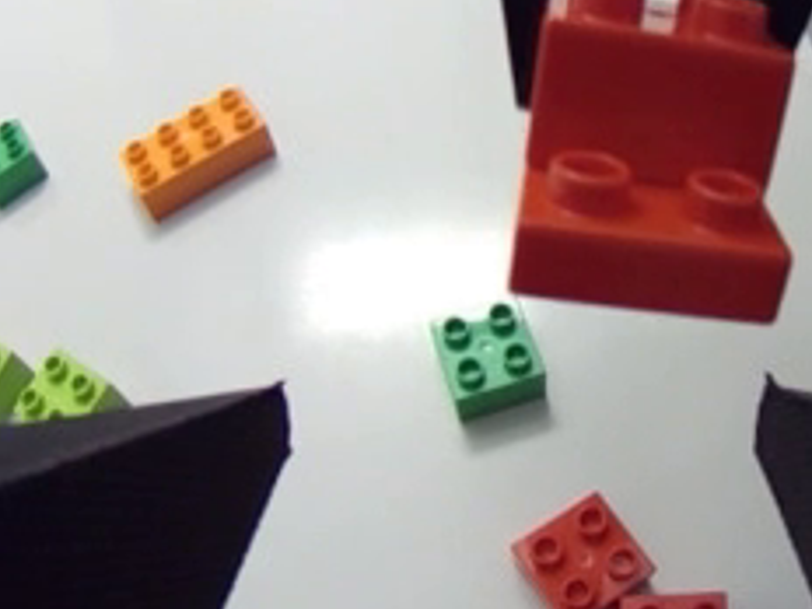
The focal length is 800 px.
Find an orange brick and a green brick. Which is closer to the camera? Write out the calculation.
Orange brick: at (208, 141), depth ≈ 31.6 cm
Green brick: at (488, 348), depth ≈ 25.9 cm
Comparison: 25.9 < 31.6
Answer: green brick
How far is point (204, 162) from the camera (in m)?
0.32
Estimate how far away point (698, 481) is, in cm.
24.6
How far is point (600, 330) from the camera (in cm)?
28.3
